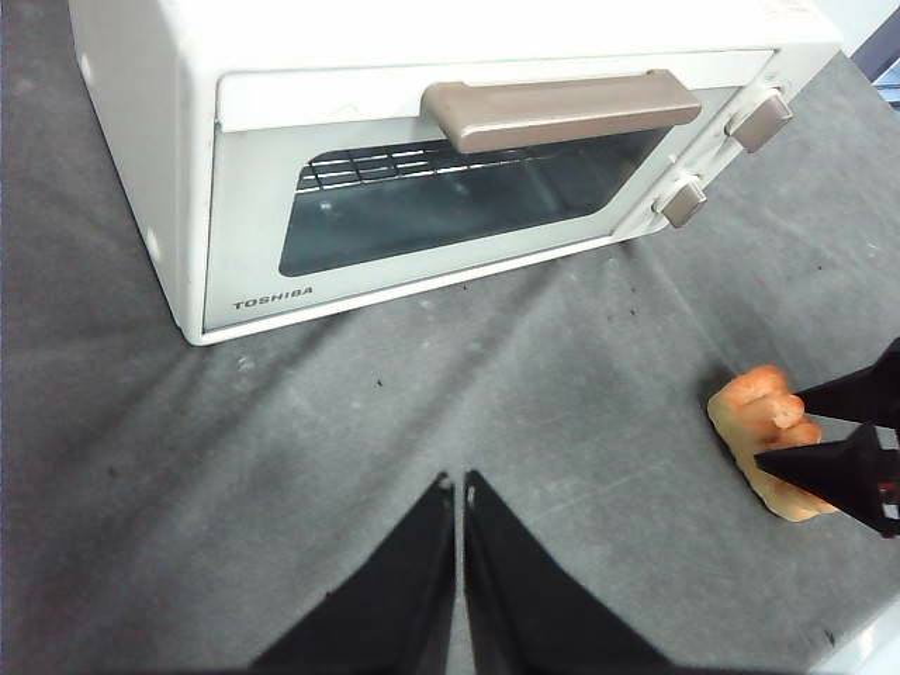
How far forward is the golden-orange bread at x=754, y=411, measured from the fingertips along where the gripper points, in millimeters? 271 millimeters
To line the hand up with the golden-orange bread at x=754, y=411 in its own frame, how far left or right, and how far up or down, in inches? 7.8 inches right, then 4.9 inches down
